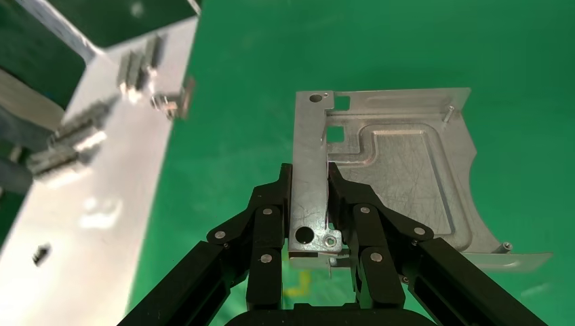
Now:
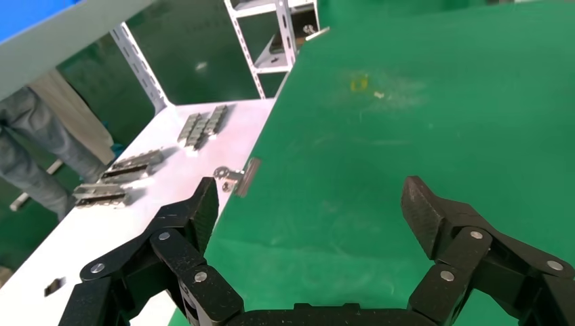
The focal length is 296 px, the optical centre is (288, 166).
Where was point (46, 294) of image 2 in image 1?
[36, 264]
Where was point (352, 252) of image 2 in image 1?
hidden
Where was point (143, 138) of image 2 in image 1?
[81, 95]
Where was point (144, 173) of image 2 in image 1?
[93, 129]
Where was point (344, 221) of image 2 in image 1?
[285, 113]
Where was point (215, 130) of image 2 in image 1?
[153, 65]
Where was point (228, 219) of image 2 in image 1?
[176, 144]
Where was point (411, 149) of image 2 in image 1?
[343, 23]
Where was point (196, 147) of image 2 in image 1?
[138, 88]
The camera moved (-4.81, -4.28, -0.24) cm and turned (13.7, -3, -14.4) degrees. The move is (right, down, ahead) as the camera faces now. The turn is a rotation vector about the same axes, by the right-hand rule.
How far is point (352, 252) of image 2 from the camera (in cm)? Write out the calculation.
Match in image 1: hidden, so can't triangulate
Estimated depth ~ 33.2 cm
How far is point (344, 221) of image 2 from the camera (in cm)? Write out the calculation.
Match in image 1: (285, 113)
Lens distortion: small
Without the rotation = (285, 113) rotated by (-13.7, 3, 14.4) degrees = (305, 186)
Shift in x = 305 - 344 = -39 px
Pixels from centre = 305 - 288 = 17 px
Depth = (focal length * move right - pixels from centre * move ahead) / shift = (296 * (-4.81) - 17 * (-0.24)) / (-39) = (-1423.76 - (-4.08)) / (-39) = -1419.68 / (-39) = 36.4 cm
